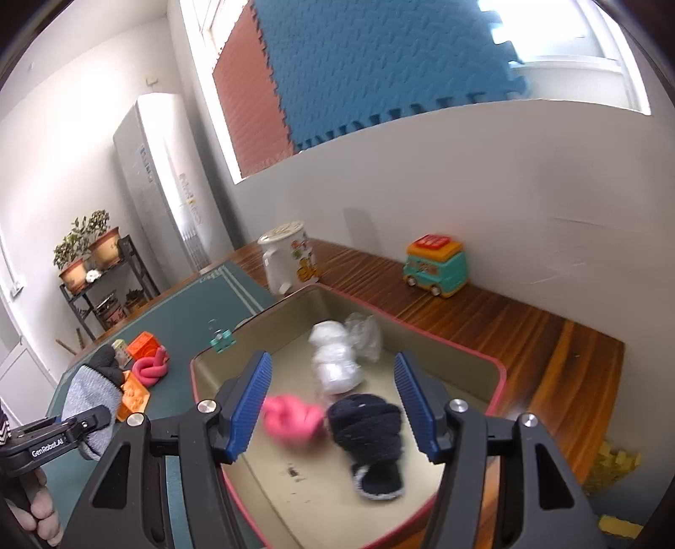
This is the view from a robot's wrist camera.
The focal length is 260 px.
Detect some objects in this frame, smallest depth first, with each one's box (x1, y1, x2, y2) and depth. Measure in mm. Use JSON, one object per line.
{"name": "beige storage box", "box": [191, 285, 506, 549], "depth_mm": 145}
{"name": "pink toy", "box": [262, 394, 324, 443], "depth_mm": 185}
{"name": "clear plastic bag", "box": [312, 342, 362, 395], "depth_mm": 221}
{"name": "clear plastic bag", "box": [345, 313, 382, 361], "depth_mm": 236}
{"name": "clear plastic bag", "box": [309, 321, 349, 348], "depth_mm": 244}
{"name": "teal binder clip", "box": [209, 319, 236, 353], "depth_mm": 261}
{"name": "orange toy block", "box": [116, 371, 150, 421], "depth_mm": 270}
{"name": "toy bus", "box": [403, 234, 468, 298], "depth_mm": 297}
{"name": "pink toy", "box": [132, 346, 169, 387], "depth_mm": 316}
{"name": "orange toy block", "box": [127, 332, 160, 360], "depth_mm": 341}
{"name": "white pitcher", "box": [258, 221, 319, 296], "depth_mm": 416}
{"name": "black metal plant stand", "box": [60, 236, 159, 341], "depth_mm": 1239}
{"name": "potted plant", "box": [125, 289, 147, 313], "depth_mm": 1360}

